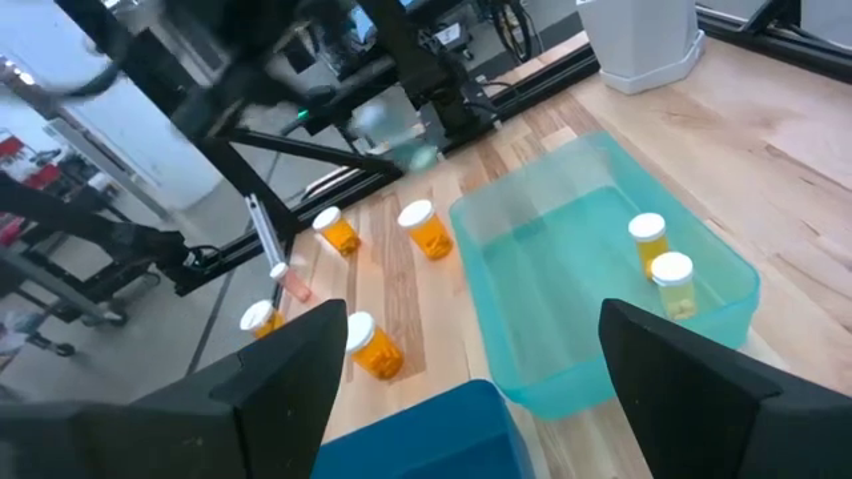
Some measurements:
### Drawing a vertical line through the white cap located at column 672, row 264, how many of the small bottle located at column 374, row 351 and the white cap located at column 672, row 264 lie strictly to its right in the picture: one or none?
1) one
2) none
2

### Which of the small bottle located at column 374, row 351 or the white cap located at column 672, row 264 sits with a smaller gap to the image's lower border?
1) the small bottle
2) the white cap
1

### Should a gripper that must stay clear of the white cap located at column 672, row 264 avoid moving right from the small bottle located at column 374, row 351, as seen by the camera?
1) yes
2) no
1

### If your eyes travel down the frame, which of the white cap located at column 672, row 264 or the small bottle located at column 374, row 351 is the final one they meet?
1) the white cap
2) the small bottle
2

